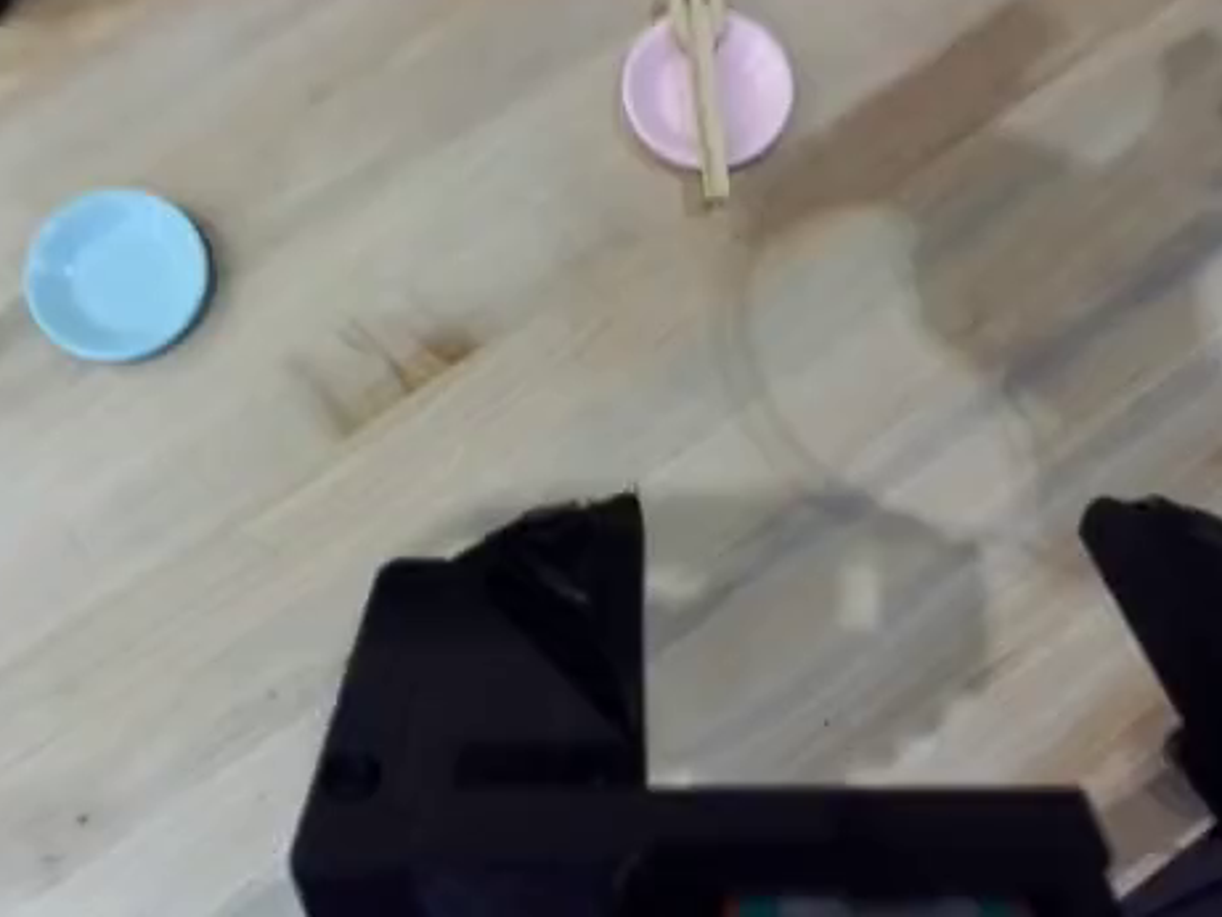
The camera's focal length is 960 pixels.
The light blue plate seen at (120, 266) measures 81 mm across.
